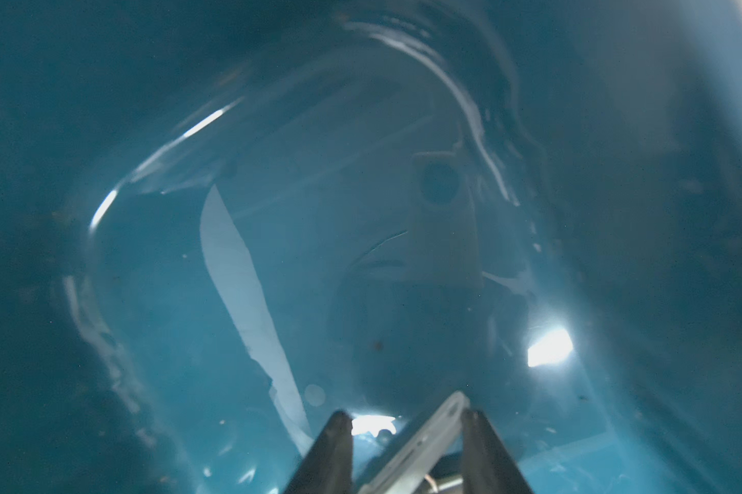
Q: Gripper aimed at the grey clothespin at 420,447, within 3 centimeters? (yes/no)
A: yes
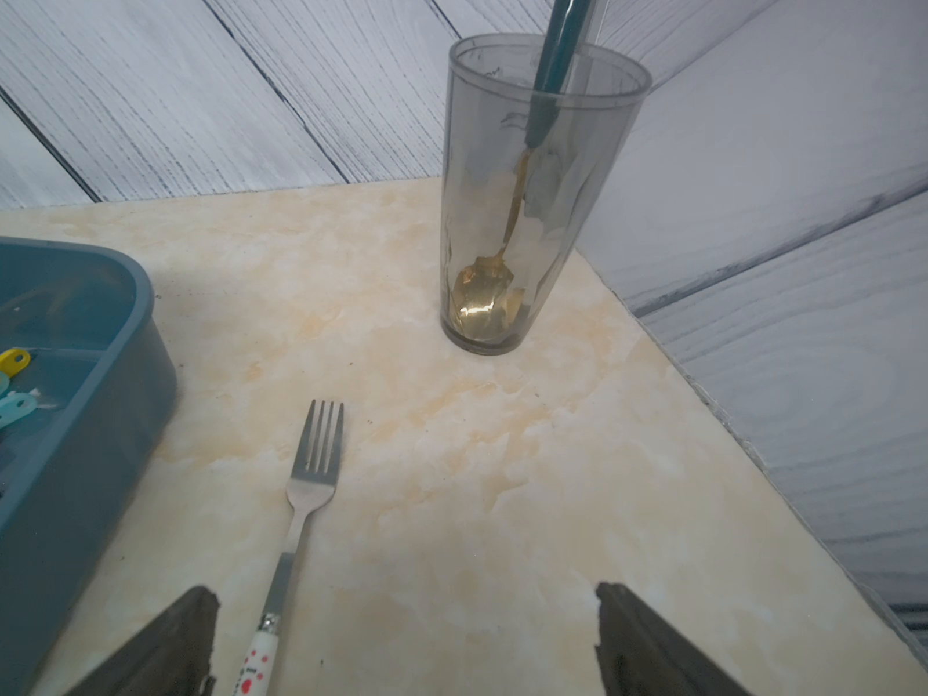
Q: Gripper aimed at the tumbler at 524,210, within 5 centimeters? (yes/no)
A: no
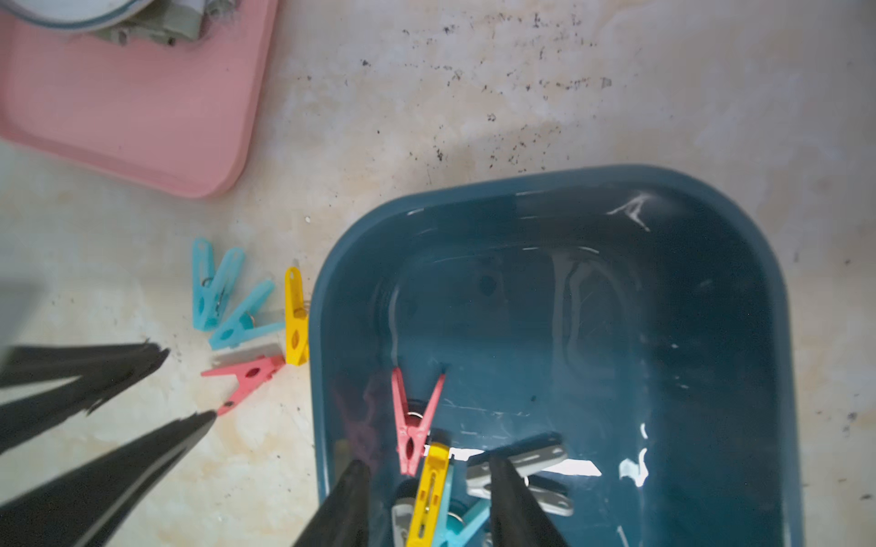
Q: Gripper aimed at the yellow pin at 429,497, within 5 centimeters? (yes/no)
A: no
